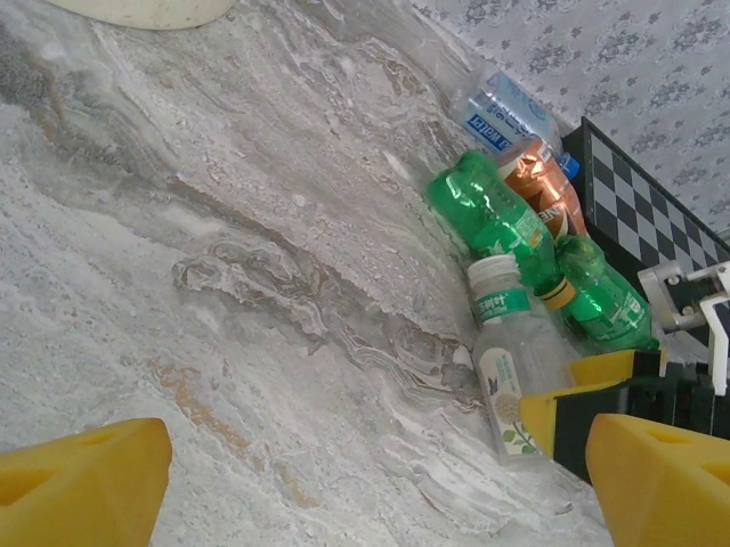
Lateral offset direction of the green bottle near (495, 221) relative to the TCP: left or right? Use a full sentence. To center on the green bottle near (495, 221), the arm must translate right.
Along the approach direction, how far must the gripper still advance to reach the green bottle near (495, 221)? Use a full sentence. Moving straight along its axis, the tool tip reaches the level of the green bottle near (495, 221) after 29.7 cm.
